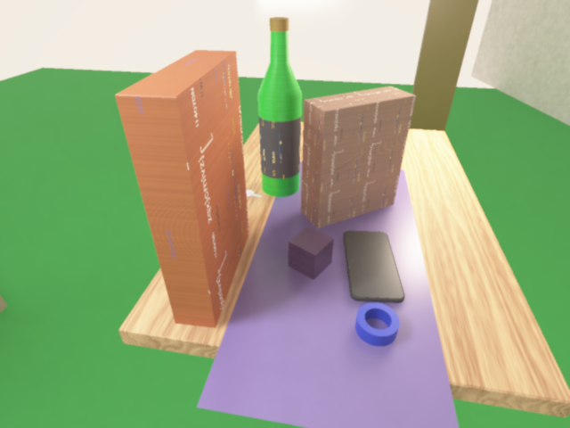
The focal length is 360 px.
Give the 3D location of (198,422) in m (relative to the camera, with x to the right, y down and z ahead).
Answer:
(-0.286, 0.685, 1.186)

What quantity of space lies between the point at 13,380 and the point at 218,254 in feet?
4.511

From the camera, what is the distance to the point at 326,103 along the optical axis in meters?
0.524

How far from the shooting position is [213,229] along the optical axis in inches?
15.88

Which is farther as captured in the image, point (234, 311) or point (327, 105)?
point (327, 105)

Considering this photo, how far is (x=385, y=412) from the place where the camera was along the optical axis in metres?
0.359

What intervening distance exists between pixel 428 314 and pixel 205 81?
1.254 ft

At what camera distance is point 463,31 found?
153.0cm

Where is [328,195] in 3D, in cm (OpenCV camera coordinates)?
(7.0, -3.0, 58.3)

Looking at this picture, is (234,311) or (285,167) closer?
(234,311)

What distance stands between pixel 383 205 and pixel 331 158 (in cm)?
17.2

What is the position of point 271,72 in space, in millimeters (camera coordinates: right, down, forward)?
(-22, -230, 586)

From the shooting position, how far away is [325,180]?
22.20 inches

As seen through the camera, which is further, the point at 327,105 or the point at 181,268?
the point at 327,105

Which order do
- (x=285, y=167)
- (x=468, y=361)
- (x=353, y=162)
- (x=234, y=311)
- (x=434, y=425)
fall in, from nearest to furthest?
(x=434, y=425) < (x=468, y=361) < (x=234, y=311) < (x=353, y=162) < (x=285, y=167)

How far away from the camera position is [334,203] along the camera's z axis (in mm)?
599

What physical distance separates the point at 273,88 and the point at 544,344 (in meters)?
0.510

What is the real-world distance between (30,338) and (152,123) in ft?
5.194

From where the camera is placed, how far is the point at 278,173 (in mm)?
666

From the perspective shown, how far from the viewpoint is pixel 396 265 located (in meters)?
0.537

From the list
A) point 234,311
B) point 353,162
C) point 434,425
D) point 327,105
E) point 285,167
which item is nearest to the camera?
point 434,425

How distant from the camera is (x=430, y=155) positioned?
84.9cm

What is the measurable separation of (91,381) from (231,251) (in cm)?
116.8
